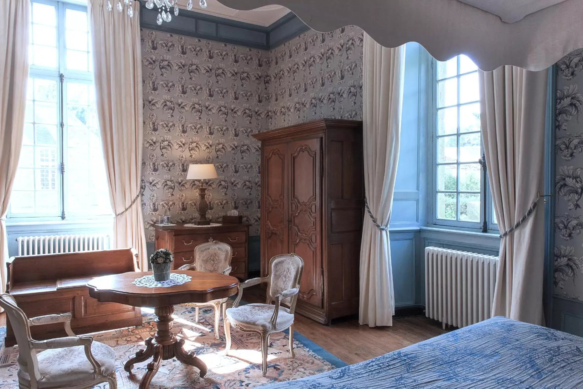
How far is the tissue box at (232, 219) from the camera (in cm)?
575.8
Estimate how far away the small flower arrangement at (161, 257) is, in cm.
325.0
